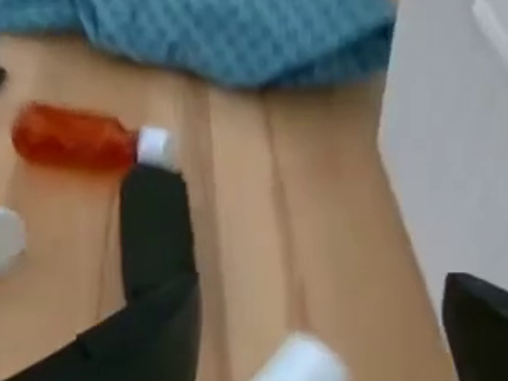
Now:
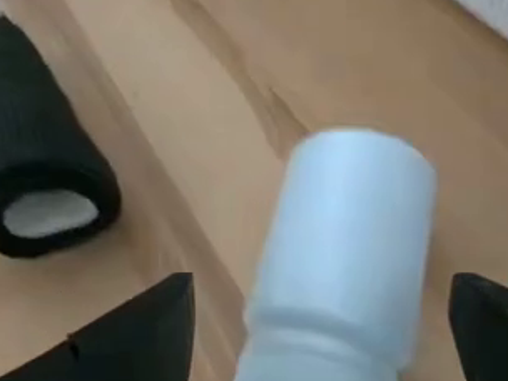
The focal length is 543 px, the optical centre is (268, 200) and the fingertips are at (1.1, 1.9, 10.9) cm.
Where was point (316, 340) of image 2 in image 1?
out of view
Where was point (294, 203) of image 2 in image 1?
[276, 367]
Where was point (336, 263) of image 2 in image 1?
out of view
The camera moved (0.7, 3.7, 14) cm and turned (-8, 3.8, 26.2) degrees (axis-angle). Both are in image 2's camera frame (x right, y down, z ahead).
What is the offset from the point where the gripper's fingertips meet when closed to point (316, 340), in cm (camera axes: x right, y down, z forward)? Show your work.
Same point in image 1: out of view, so can't triangulate
Estimated depth ≈ 11.0 cm
Right of the camera = (x - centre x) * depth / focal length = (316 - 268) * 11.0 / 543 = 1.0 cm
Down from the camera = (y - centre y) * depth / focal length = (340 - 200) * 11.0 / 543 = 2.8 cm
From the fingertips = (right, down, depth) - fingertips = (1.0, 2.8, 11.0) - (1.1, 1.9, 10.9) = (-0.1, 0.9, 0.1) cm
Is that point where the fingertips would close? yes
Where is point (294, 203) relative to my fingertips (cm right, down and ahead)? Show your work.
Same point in image 1: (276, 367)
Lens distortion: small
With the camera's turn undone = (276, 367) rotated by (8, -3.8, -26.2) degrees = (295, 277)
Parallax in y = 277 - 203 = 74 px
Pixels from centre = 277 - 200 = 77 px
Depth = (focal length * move down - pixels from centre * move ahead) / parallax = (543 * 3.7 - 77 * 14) / 74 = (2009.1 - 1078) / 74 = 931.1 / 74 = 12.6 cm
Right of the camera = (x - centre x) * depth / focal length = (294 - 268) * 12.6 / 543 = 0.6 cm
Down from the camera = (y - centre y) * depth / focal length = (203 - 200) * 12.6 / 543 = 0.1 cm
From the fingertips = (right, down, depth) - fingertips = (0.6, 0.1, 12.6) - (1.1, 1.9, 10.9) = (-0.5, -1.8, 1.7) cm
Is that point where the fingertips would close? no
